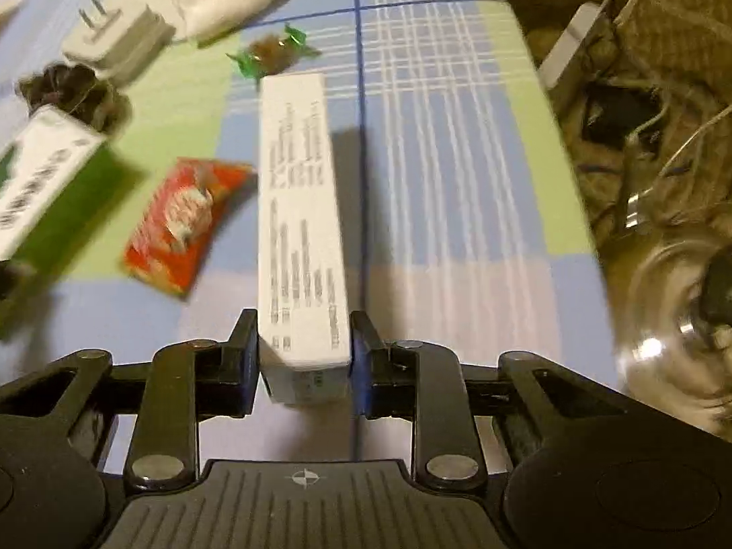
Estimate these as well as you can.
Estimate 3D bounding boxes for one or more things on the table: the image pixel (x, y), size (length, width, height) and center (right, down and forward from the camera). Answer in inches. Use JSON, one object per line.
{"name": "red snack packet", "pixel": [166, 250], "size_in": [2.6, 1.4, 0.7], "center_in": [-3.2, -0.9, 8.4]}

